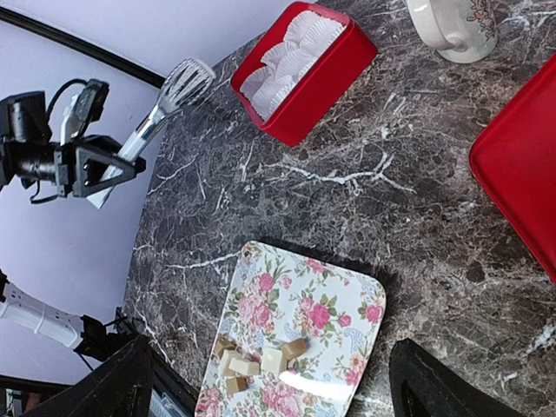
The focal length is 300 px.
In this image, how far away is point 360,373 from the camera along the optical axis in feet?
0.724

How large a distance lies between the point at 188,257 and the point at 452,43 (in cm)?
50.0

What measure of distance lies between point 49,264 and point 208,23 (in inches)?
29.54

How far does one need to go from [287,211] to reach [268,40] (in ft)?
0.965

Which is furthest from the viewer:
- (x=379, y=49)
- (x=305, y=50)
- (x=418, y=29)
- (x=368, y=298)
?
(x=305, y=50)

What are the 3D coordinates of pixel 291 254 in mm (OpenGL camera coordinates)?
(23, -50, -320)

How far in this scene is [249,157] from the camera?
1.526 ft

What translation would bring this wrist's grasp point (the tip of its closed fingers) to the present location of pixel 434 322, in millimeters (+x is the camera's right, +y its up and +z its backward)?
(133, -40, -110)

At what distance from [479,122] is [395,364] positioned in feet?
0.763

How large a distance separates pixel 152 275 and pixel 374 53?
61.0 centimetres

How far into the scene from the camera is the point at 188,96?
0.990ft

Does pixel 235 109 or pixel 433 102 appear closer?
pixel 433 102

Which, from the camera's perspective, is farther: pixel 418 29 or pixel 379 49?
pixel 379 49

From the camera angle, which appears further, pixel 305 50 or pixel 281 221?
pixel 305 50

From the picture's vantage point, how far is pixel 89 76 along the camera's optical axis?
28.77 inches

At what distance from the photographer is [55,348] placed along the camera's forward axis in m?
0.638

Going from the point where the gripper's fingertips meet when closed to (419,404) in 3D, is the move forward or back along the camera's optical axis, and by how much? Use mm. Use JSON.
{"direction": "back", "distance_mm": 19}

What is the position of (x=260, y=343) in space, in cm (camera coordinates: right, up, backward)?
(-1.2, -16.1, -33.2)

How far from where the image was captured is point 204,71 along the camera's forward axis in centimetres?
29.3

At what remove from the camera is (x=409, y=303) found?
226 mm

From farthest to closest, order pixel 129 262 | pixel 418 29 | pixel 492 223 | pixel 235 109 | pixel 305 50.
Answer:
pixel 129 262
pixel 235 109
pixel 305 50
pixel 492 223
pixel 418 29

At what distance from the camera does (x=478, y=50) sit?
209 millimetres

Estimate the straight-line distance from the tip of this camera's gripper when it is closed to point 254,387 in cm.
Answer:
27.6

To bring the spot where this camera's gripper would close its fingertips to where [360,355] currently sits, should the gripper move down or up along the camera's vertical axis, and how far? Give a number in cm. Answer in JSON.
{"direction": "down", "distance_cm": 8.1}

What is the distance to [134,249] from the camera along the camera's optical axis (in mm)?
775

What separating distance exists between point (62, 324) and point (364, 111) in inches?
25.61

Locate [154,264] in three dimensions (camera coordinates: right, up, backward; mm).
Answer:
(-264, -126, -638)
